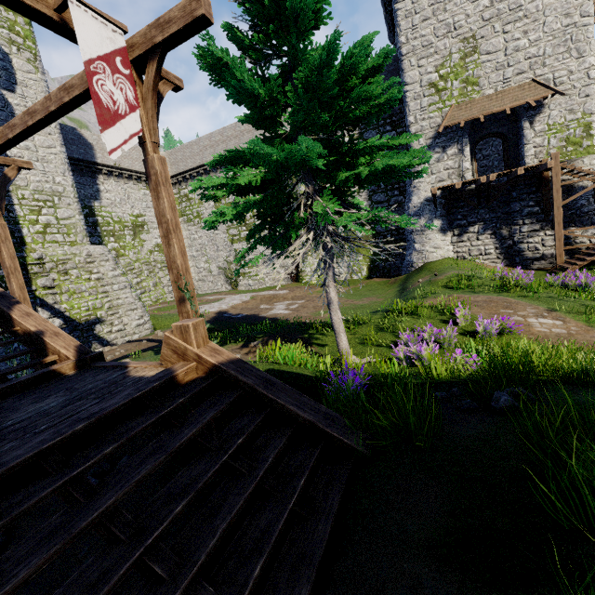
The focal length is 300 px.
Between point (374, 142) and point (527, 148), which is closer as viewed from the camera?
point (374, 142)

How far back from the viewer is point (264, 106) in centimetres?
671

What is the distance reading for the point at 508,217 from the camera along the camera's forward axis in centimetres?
1945

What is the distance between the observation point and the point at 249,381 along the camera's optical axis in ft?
12.6

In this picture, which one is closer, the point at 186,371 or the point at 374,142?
the point at 186,371

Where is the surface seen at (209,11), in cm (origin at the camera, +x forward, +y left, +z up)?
(461, 136, 443)

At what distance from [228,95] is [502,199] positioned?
20138 millimetres

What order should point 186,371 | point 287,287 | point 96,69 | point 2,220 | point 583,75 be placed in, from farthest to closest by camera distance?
1. point 287,287
2. point 583,75
3. point 2,220
4. point 96,69
5. point 186,371

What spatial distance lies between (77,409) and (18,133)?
7172 millimetres

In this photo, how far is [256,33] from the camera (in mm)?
6910

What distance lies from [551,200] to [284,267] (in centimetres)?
2053

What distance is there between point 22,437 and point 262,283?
28.2 m

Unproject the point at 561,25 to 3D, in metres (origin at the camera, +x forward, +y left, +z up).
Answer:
(16.56, -14.67, 15.14)

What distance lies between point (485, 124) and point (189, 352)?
23816 mm

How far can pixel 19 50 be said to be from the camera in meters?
14.8

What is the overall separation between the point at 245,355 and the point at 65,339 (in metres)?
4.71

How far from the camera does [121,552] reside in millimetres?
2090

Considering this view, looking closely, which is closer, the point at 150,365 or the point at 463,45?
the point at 150,365

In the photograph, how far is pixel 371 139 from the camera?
6520 mm

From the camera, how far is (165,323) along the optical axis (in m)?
19.8

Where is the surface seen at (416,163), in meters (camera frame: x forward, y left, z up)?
(6.66, -2.67, 3.01)

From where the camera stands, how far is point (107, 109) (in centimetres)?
432

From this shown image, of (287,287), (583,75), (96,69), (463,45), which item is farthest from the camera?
(287,287)
